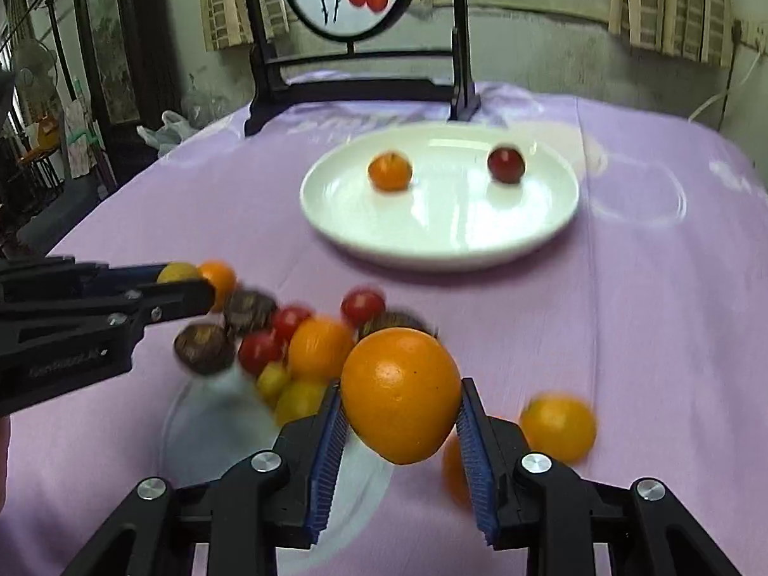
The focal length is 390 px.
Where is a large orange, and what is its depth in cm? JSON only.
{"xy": [398, 380], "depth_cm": 9.9}
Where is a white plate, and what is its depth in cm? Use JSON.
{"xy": [455, 220], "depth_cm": 33.5}
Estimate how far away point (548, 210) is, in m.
0.33
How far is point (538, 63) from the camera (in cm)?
93.3
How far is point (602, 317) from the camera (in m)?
0.25
